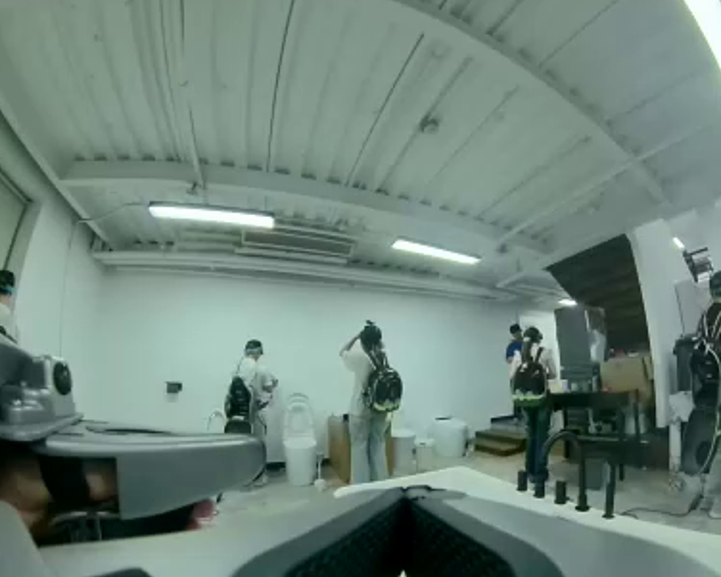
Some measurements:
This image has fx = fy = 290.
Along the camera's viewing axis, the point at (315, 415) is 3.5 metres out.
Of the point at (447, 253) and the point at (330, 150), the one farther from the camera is the point at (447, 253).
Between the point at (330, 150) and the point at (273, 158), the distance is 0.5 metres.
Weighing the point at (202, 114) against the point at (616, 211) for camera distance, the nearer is the point at (202, 114).
